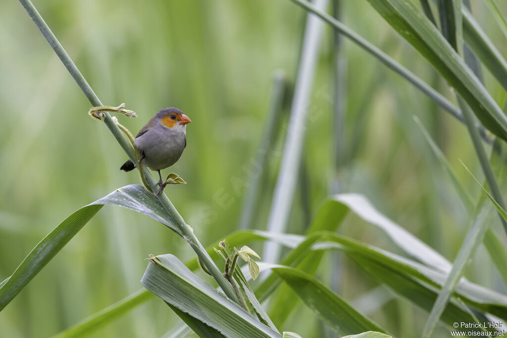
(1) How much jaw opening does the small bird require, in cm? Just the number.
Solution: 3.2
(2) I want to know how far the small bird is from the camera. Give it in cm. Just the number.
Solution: 43.6
